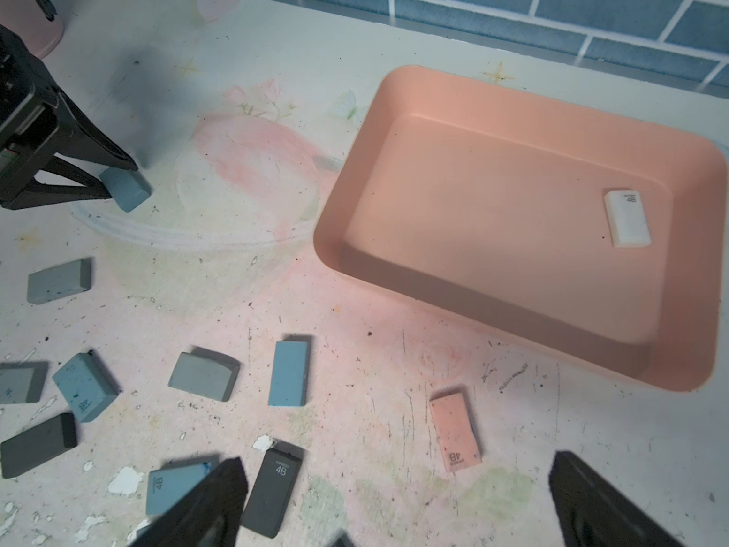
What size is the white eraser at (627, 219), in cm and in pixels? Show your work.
True size ≈ 4.7 cm
Edges: (621, 190), (633, 247)
Size in the image = √((633 − 621)² + (247 − 190)²) = 58 px
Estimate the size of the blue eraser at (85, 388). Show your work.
True size ≈ 4.7 cm
Edges: (68, 362), (101, 412)
Size in the image = √((101 − 68)² + (412 − 362)²) = 60 px
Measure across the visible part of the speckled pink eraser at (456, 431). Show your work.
True size ≈ 2.4 cm
Edges: (437, 437), (471, 427)
Size in the image = √((471 − 437)² + (437 − 427)²) = 35 px
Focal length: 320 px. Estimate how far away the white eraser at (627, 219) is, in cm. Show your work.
Distance = focal length × true size ÷ size in the image = 320 × 4.7 ÷ 58 = 25.9 cm
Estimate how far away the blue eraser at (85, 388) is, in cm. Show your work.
Distance = focal length × true size ÷ size in the image = 320 × 4.7 ÷ 60 = 25.1 cm
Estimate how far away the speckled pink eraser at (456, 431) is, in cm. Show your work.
Distance = focal length × true size ÷ size in the image = 320 × 2.4 ÷ 35 = 21.9 cm
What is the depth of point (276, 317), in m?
0.259
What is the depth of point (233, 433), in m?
0.234
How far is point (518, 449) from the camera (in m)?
0.222
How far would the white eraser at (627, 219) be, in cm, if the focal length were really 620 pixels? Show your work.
Distance = focal length × true size ÷ size in the image = 620 × 4.7 ÷ 58 = 50.2 cm
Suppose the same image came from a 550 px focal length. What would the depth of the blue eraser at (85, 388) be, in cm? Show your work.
Distance = focal length × true size ÷ size in the image = 550 × 4.7 ÷ 60 = 43.1 cm
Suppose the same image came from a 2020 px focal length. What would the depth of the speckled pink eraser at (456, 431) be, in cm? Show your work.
Distance = focal length × true size ÷ size in the image = 2020 × 2.4 ÷ 35 = 138.5 cm
